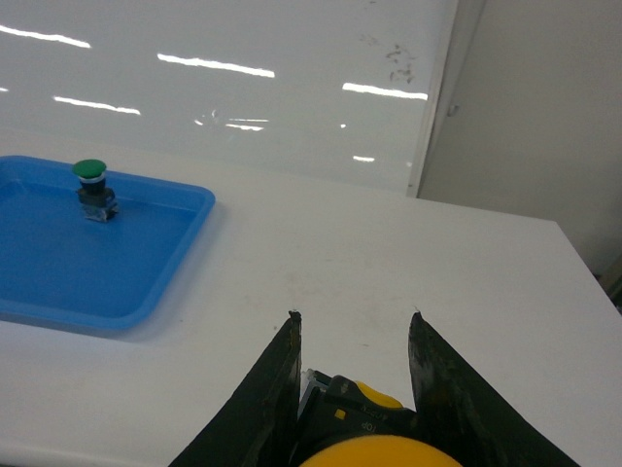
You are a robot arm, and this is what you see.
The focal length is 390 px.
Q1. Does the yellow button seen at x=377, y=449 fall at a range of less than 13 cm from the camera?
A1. Yes.

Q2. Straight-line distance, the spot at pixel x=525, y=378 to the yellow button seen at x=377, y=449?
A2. ~0.446 m

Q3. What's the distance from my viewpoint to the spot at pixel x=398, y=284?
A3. It's about 0.518 m away.

